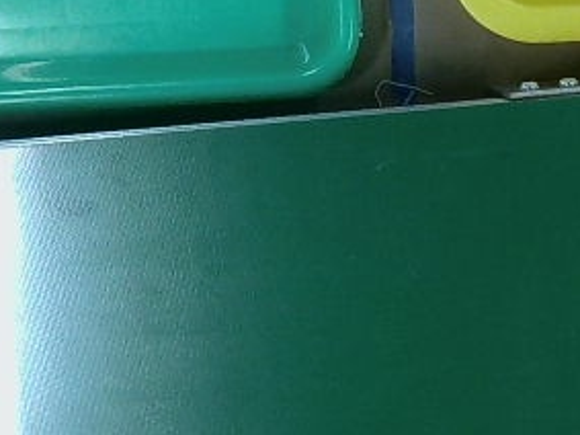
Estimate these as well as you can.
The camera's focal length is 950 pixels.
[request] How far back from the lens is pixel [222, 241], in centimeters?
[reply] 36.7 cm.
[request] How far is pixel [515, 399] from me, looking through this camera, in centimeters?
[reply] 36.5 cm from the camera.
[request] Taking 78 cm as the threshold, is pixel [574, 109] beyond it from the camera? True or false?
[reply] false
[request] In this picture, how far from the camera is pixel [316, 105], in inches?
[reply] The camera is 16.5 in from pixel [316, 105].
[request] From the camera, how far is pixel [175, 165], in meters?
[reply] Roughly 0.363 m from the viewpoint.
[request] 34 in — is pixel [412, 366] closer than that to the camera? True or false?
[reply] true
